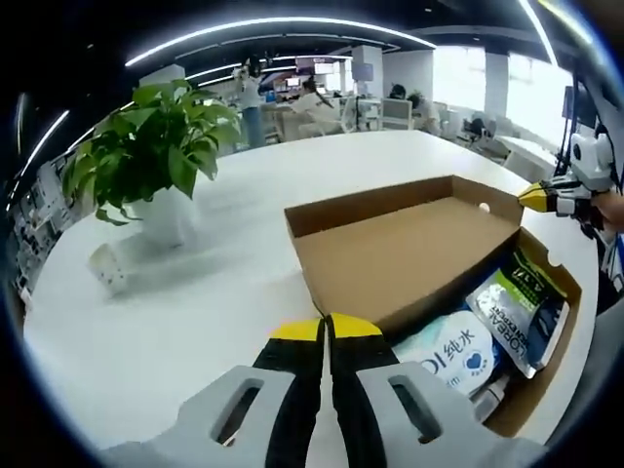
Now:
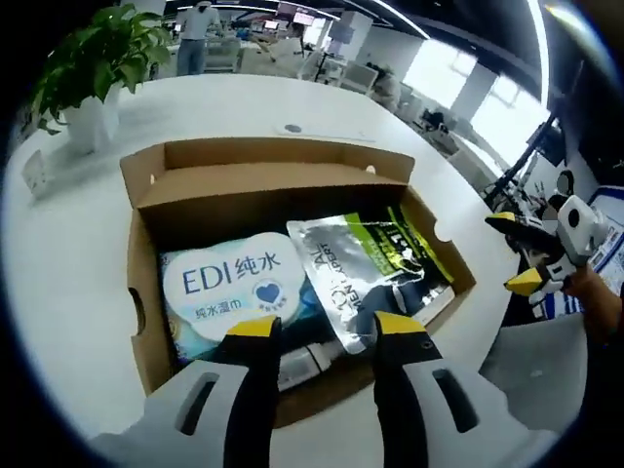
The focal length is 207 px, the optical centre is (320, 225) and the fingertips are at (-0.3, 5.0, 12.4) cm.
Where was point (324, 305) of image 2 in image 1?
[508, 353]
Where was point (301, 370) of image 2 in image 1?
[488, 407]
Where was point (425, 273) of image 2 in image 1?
[549, 297]
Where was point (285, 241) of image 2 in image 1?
[470, 316]
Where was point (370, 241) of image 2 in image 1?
[515, 289]
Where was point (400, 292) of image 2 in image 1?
[542, 320]
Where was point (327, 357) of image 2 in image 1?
[501, 389]
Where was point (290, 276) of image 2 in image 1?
[483, 342]
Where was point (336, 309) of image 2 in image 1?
[515, 352]
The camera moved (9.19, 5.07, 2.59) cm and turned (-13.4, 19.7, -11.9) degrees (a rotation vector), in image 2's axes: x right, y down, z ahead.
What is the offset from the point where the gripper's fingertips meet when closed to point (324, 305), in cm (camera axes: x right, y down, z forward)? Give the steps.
In image 1: (508, 353)
Lens distortion: too large to triangulate
Depth by eye: about 13.8 cm
Right of the camera: about 0.2 cm
Down from the camera: about 5.6 cm
Offset = (right, down, depth) - fingertips = (0.2, 5.6, 13.8) - (-0.3, 5.0, 12.4) = (0.5, 0.6, 1.4) cm
Between the fingers? maybe
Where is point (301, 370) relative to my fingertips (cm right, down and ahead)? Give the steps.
In image 1: (488, 407)
Lens distortion: too large to triangulate
Depth by eye: about 13.2 cm
Right of the camera: about -1.5 cm
Down from the camera: about 11.3 cm
Offset = (right, down, depth) - fingertips = (-1.5, 11.3, 13.2) - (-0.3, 5.0, 12.4) = (-1.2, 6.3, 0.8) cm
Between the fingers? no
